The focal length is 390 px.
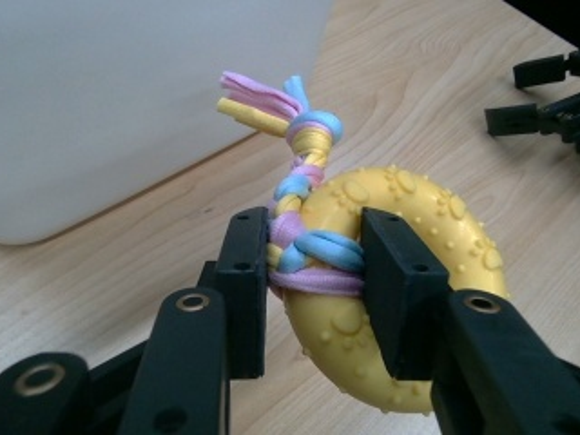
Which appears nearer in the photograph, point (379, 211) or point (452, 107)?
point (379, 211)

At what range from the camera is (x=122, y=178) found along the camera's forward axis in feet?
0.726

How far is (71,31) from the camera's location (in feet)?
0.449

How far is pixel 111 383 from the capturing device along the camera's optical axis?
0.210 feet

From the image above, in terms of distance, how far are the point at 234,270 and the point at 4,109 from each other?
127 millimetres

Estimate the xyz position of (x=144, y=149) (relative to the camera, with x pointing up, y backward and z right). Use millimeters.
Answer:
(38, -215, -81)

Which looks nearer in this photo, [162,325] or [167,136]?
[162,325]

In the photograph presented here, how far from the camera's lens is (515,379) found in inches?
2.12

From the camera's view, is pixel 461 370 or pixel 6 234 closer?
pixel 461 370

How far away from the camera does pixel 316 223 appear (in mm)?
98

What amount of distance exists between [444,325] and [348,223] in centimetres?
3.5

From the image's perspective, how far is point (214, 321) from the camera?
66 millimetres

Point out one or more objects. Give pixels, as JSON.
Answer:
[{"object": "yellow knobbly rubber ring toy", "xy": [343, 339]}]

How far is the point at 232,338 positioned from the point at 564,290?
0.284 meters

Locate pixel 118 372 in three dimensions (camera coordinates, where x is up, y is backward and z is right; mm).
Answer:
(-26, -65, -29)

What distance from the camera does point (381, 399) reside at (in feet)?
0.308

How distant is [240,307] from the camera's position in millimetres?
77

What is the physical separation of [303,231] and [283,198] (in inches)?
0.85
